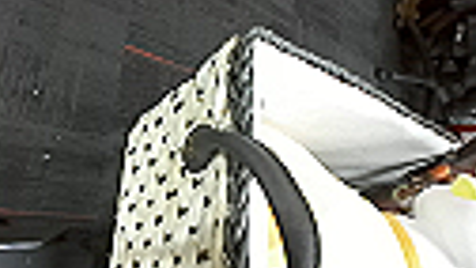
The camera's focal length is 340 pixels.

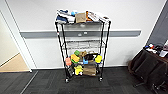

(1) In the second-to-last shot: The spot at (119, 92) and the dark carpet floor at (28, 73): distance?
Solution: 0.202 meters
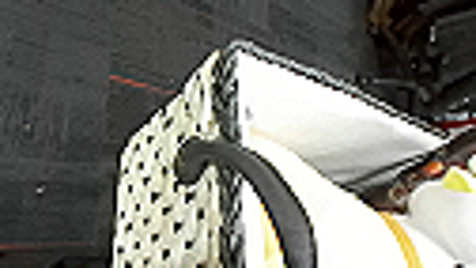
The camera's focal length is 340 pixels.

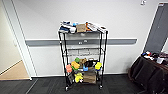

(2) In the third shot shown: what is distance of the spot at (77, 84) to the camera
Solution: 0.817 meters
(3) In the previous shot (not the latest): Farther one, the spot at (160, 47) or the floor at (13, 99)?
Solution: the spot at (160, 47)
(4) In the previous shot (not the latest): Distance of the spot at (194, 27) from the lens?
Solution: 1.105 meters
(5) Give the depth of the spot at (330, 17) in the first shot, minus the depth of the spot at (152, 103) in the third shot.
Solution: 0.563 meters
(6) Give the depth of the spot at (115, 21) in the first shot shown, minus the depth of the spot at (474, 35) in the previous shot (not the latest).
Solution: -0.539 meters
